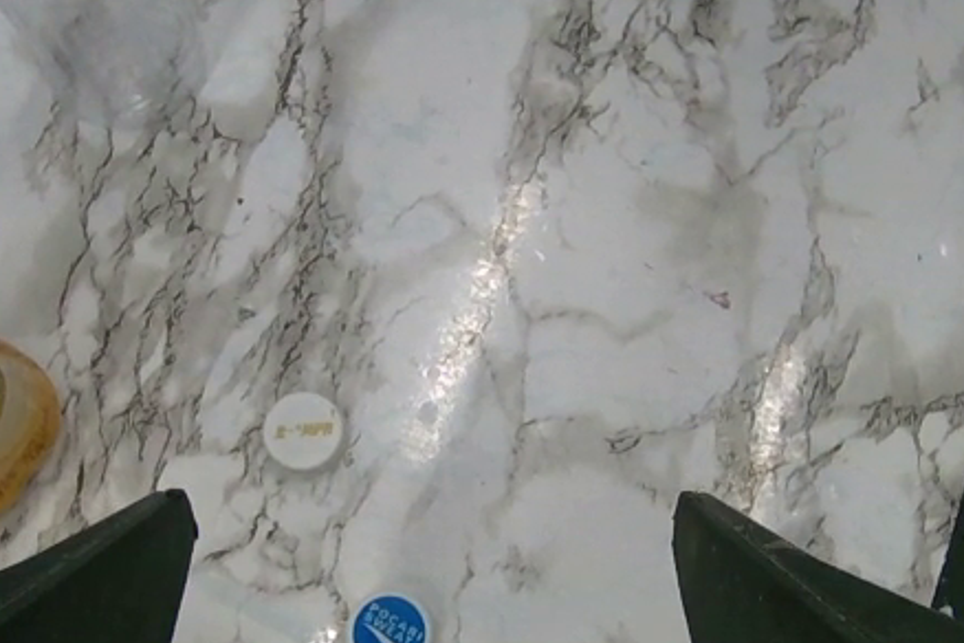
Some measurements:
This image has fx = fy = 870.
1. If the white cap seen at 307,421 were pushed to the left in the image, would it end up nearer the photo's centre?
no
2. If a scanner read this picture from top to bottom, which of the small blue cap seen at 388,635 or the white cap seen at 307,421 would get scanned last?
the small blue cap
